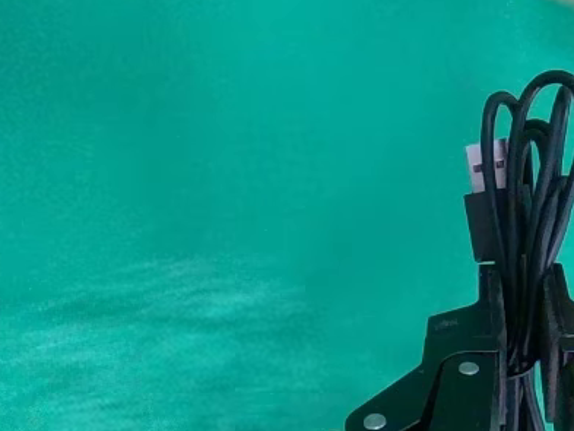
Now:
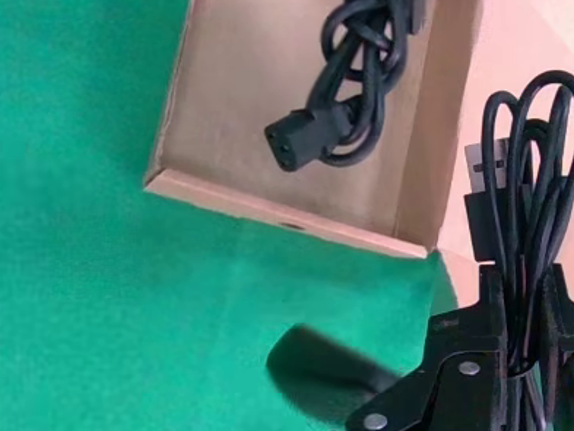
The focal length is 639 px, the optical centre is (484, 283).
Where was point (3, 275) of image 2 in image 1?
[420, 77]
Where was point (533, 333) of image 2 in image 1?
on the gripper
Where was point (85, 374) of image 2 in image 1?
hidden
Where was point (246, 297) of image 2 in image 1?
out of view
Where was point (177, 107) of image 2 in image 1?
out of view
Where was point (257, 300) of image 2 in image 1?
out of view
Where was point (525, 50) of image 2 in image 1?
out of view
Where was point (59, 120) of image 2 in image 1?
out of view
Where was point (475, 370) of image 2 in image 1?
on the gripper
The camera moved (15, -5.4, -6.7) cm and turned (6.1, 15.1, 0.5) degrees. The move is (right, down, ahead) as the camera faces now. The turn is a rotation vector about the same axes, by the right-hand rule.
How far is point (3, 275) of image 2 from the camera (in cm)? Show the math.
Same point in image 1: (420, 77)
Lens distortion: too large to triangulate
Depth by eye ≈ 32.5 cm
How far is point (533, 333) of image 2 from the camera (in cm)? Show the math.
Same point in image 1: it moves with the camera, so can't triangulate
Depth by eye ≈ 14.7 cm
